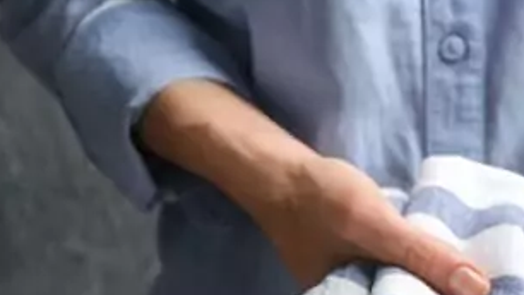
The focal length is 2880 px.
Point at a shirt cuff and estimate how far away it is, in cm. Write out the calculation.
Pixel: (131, 84)
Edges: (122, 192), (148, 0)
Size in pixels = √((148 − 122)² + (192 − 0)²) = 194 px
Actual size ≈ 8.7 cm
Distance = focal length × actual size ÷ size in pixels = 2880 × 8.7 ÷ 194 = 129.2 cm
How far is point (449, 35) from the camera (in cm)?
128.3
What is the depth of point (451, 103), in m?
1.29
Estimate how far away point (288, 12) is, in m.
1.29
